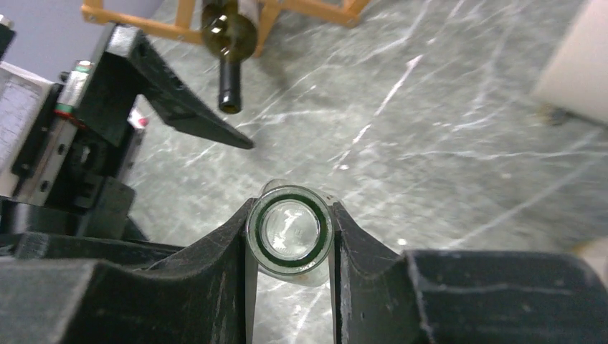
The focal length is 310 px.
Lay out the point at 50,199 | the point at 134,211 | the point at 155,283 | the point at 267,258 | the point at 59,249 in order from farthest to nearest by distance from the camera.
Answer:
1. the point at 134,211
2. the point at 50,199
3. the point at 59,249
4. the point at 267,258
5. the point at 155,283

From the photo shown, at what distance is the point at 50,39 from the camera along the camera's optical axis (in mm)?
527

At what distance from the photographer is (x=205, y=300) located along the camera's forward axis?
67 millimetres

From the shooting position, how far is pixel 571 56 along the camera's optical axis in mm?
206

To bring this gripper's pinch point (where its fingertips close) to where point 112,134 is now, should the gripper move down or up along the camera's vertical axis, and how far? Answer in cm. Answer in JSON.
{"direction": "up", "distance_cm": 4.1}

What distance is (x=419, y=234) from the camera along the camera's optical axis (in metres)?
0.342

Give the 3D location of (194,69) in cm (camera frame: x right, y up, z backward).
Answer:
(-19.5, 17.2, -52.7)

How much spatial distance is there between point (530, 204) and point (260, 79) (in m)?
0.383

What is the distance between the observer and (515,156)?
0.332 metres

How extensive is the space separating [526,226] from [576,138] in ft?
0.348

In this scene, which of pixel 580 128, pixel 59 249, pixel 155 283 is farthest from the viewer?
pixel 580 128

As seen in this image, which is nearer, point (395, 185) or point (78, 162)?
point (78, 162)

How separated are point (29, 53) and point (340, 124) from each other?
536 millimetres

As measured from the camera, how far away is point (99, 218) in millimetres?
194

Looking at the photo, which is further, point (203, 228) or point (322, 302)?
point (203, 228)

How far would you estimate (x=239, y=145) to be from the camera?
25.9 centimetres

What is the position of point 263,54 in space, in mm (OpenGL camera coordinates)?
(-72, 181, -487)

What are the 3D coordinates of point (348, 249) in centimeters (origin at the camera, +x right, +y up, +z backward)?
(1.1, -2.2, -8.7)

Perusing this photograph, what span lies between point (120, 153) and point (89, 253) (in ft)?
0.275

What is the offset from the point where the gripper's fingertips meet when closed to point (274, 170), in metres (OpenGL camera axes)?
(-0.041, 0.018, -0.273)

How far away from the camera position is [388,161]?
0.376 meters

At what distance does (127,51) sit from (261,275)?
296 millimetres

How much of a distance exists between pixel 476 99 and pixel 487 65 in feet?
0.151

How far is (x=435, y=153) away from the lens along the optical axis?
360mm

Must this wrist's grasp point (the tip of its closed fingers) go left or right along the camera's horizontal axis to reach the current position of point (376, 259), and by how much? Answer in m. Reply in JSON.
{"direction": "right", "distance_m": 0.022}

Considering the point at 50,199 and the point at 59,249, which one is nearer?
the point at 59,249

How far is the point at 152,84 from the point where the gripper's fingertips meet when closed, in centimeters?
12.4
